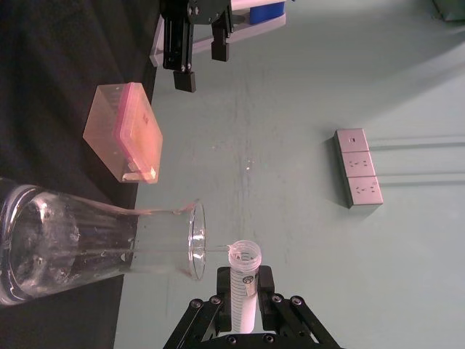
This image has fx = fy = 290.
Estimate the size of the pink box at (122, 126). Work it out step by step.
Real size ~ 13.0 cm
Opposite edges: (120, 181), (125, 84)
Size in pixels = sqrt((125 - 120)**2 + (181 - 84)**2) = 97 px
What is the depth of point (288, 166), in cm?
88.7
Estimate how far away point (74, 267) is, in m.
0.146
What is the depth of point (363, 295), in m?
0.716
